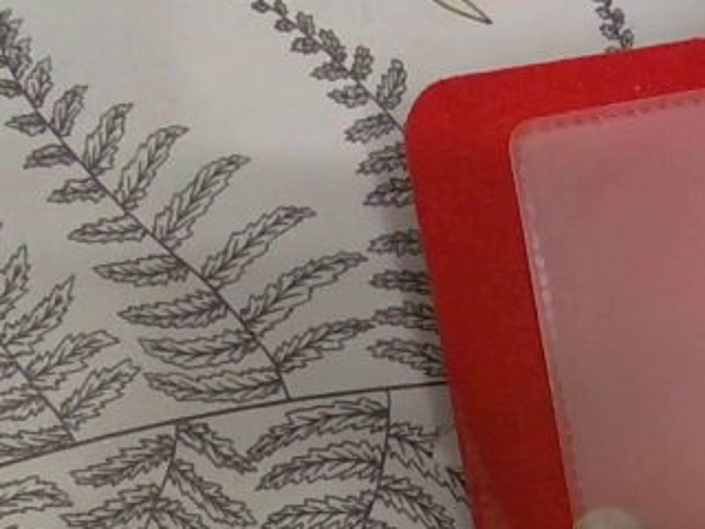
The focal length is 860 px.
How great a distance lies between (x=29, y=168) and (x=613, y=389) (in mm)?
72

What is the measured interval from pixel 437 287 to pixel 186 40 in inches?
1.65

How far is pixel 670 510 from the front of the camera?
9.6cm

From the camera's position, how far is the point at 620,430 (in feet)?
0.317

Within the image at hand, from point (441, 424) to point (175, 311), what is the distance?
1.32 inches

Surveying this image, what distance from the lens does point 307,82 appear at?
103mm

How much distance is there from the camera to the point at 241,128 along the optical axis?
0.102 metres

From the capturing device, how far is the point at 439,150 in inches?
3.77

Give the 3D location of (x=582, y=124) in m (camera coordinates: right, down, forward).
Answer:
(0.026, -0.016, 0.098)

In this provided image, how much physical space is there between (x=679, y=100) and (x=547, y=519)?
0.050m

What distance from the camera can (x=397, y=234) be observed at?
0.102m

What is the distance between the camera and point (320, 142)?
0.102 meters

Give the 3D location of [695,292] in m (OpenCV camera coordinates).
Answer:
(0.039, 0.003, 0.099)

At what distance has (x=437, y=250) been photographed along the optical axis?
9.6 cm

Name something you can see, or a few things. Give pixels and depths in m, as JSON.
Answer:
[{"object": "bare bench", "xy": [56, 95], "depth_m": 0.101}, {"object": "card holder", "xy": [461, 316], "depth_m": 0.096}]
